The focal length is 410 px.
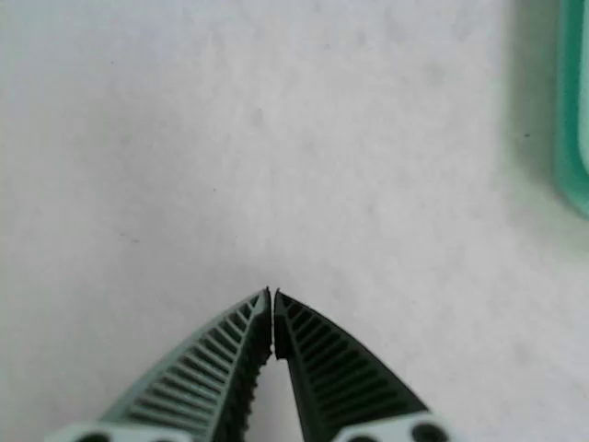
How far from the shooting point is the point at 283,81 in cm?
18.1

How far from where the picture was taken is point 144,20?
0.197 m

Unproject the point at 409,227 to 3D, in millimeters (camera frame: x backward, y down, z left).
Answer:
(-163, 2, -44)

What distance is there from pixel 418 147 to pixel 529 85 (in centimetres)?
4.9

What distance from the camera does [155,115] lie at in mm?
189

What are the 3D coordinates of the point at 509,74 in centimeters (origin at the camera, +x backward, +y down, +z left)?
(-16.5, -5.8, -8.5)

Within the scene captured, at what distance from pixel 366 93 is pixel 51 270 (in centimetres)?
15.8

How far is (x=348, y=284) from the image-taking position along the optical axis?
16.4cm

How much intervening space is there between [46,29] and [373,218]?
0.607ft

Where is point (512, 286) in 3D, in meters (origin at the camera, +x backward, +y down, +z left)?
(-0.154, 0.024, -0.079)

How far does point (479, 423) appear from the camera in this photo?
0.147m

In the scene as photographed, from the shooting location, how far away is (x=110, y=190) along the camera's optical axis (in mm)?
187

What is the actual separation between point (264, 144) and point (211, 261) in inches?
2.17

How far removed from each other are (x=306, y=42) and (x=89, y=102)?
10.5 centimetres

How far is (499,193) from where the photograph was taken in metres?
0.160

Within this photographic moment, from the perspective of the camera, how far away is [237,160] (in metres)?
0.179

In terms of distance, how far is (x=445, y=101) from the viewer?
16.8 centimetres

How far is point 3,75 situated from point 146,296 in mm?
136
